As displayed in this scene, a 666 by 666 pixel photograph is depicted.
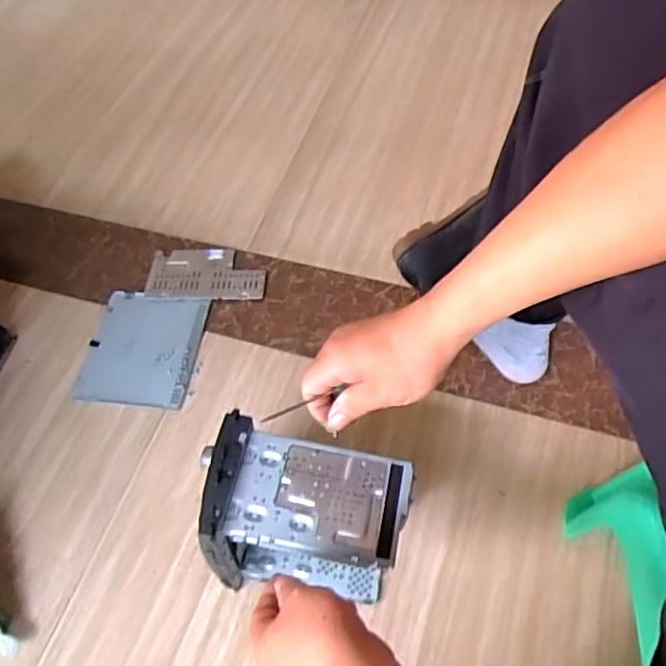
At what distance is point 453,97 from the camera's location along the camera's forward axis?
3.600 feet

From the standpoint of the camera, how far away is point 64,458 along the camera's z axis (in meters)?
0.78

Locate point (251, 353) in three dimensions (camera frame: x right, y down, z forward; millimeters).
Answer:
(-113, 28, 842)

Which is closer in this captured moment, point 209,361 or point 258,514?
point 258,514

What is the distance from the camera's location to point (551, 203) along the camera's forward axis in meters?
0.37

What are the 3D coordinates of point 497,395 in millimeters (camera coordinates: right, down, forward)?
(214, 81, 787)

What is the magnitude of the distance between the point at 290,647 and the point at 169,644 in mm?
348

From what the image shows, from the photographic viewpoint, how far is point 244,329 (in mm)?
866

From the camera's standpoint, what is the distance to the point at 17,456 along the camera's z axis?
0.79 m

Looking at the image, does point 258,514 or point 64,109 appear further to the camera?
point 64,109

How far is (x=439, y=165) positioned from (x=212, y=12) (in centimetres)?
70.5

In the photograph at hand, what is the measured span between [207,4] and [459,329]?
1264 millimetres

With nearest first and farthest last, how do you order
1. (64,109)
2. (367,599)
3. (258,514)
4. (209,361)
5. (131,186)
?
1. (258,514)
2. (367,599)
3. (209,361)
4. (131,186)
5. (64,109)

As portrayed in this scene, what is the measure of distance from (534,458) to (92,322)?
0.64 metres

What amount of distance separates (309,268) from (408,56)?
20.60 inches

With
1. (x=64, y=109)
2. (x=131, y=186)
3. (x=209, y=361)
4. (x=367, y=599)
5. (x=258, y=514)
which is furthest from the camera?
(x=64, y=109)

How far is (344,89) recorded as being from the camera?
1.11 metres

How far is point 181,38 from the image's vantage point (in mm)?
1295

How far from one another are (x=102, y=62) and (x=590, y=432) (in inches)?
45.36

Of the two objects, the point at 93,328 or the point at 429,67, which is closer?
the point at 93,328

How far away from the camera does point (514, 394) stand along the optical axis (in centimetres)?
78.5

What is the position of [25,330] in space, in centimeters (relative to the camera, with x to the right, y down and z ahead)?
(-45.7, -0.3, 90.0)

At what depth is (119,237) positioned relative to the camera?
0.98 metres
